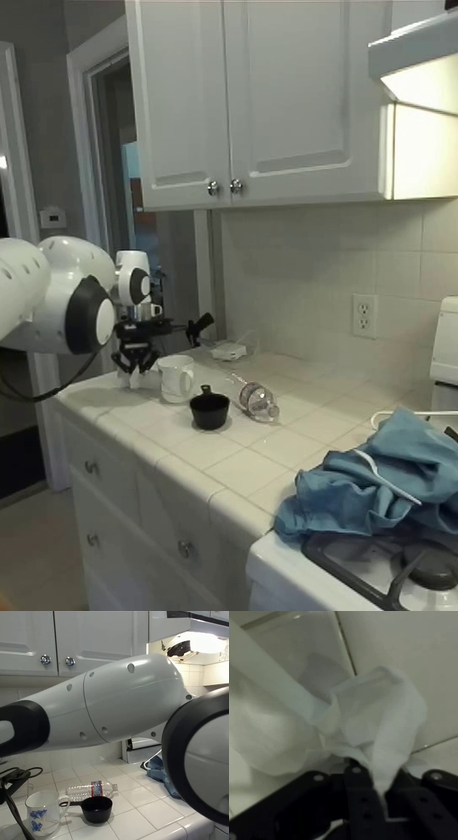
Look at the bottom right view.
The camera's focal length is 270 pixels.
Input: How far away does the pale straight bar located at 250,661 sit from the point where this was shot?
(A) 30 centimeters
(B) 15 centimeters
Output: B
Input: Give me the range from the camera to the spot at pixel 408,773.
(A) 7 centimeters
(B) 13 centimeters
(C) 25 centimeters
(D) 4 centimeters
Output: B
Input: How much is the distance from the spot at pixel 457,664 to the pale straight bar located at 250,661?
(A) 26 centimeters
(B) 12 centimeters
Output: B
